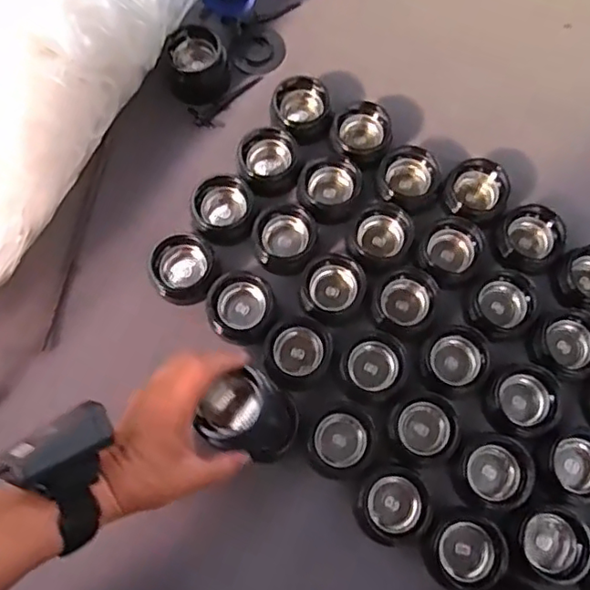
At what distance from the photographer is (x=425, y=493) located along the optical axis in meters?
0.522

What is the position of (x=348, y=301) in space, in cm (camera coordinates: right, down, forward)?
(5.3, 0.6, 58.5)

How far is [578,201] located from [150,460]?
0.509m

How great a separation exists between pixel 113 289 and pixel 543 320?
1.355 feet

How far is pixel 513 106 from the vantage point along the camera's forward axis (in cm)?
67.6

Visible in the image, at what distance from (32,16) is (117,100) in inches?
4.32

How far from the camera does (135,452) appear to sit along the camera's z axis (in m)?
0.422

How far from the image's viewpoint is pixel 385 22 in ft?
2.272

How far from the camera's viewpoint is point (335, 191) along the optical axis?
624 millimetres

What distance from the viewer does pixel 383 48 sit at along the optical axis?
0.687 meters

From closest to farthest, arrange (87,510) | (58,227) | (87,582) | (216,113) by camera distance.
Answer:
1. (87,510)
2. (87,582)
3. (58,227)
4. (216,113)

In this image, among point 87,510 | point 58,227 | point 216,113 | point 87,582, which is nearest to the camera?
point 87,510

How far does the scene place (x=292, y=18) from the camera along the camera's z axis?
68.1 cm

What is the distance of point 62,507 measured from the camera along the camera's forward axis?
396 millimetres

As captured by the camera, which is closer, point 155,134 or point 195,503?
point 195,503

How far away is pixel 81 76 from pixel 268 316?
0.903 ft

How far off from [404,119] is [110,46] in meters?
0.310

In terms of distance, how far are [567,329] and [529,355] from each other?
45 mm

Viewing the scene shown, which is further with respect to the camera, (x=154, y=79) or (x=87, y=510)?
(x=154, y=79)

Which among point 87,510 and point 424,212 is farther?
point 424,212

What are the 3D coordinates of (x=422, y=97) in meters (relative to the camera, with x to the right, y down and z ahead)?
(0.148, -0.230, 0.682)

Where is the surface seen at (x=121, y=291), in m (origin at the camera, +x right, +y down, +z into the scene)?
(-0.168, -0.004, 0.583)

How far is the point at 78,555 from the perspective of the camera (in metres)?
0.536
